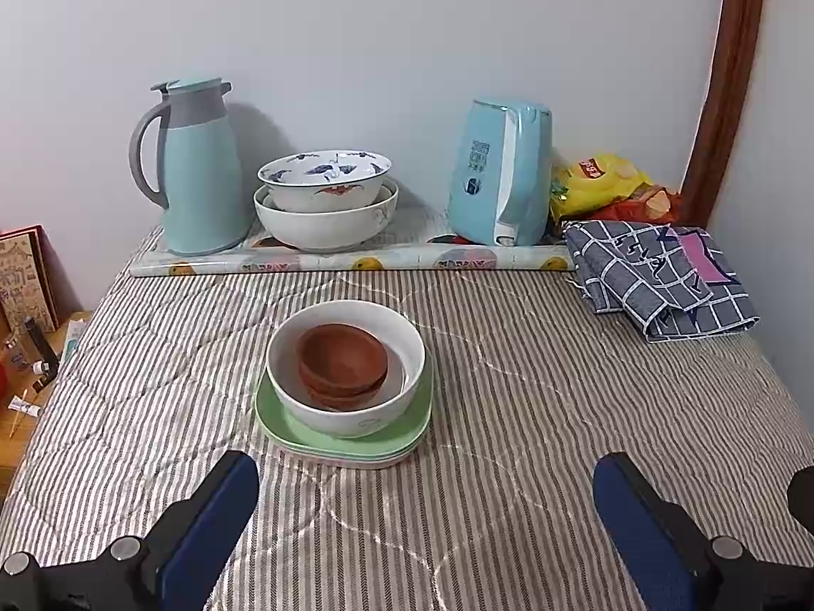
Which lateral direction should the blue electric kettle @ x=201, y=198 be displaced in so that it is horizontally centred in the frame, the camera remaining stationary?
right
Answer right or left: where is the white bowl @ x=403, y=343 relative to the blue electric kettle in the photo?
right
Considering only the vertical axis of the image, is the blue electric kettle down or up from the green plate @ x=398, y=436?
up
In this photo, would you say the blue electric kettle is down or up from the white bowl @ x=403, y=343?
up
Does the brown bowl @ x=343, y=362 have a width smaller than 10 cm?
yep
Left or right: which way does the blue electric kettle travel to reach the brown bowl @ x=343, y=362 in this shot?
right
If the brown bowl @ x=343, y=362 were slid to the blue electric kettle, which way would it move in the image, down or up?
up
